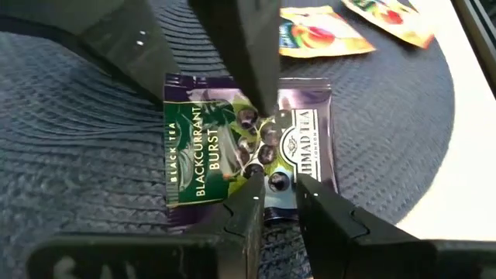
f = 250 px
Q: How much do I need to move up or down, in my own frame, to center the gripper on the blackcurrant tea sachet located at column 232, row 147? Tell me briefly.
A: That's 18 mm up, gripper frame.
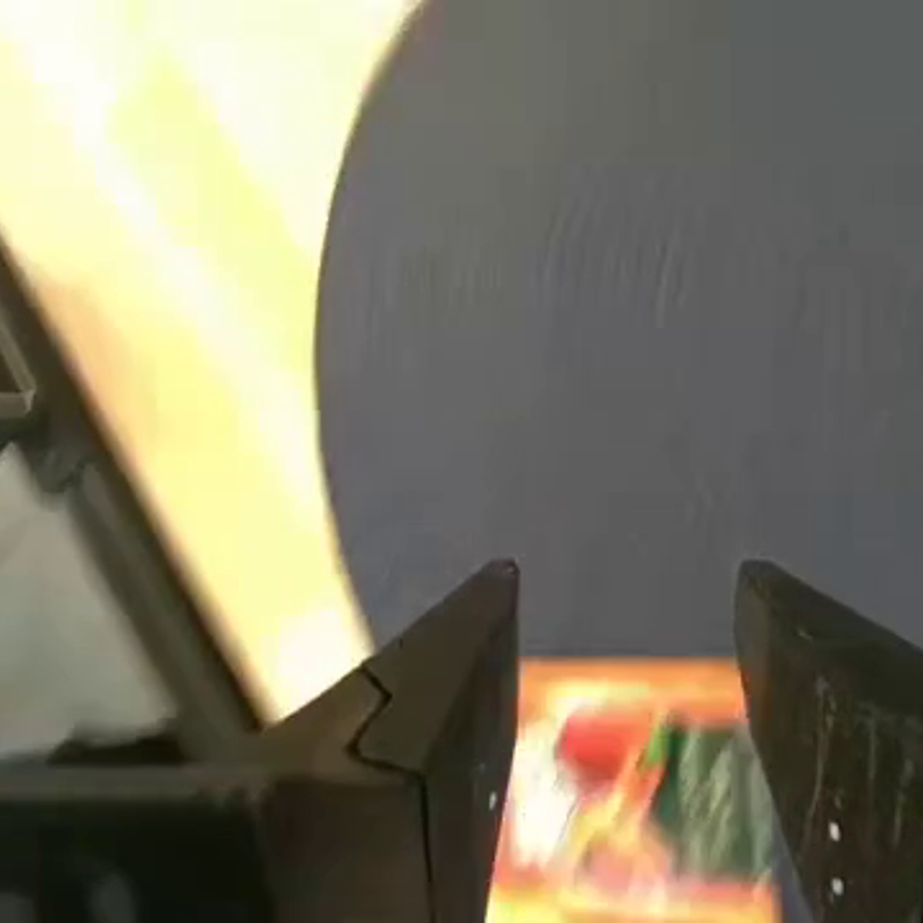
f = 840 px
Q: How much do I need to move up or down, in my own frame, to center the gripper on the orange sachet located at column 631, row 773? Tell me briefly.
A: That's 95 mm down, gripper frame.
